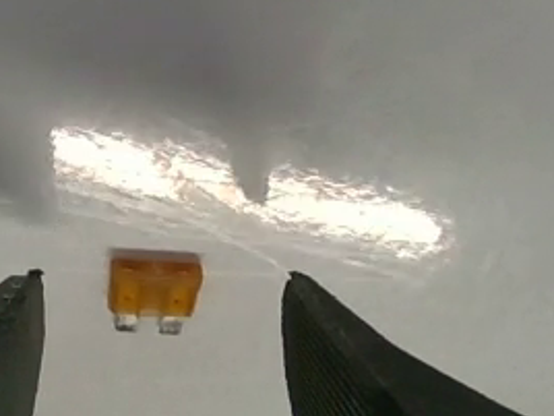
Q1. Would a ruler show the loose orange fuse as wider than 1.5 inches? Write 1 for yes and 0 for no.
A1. 0

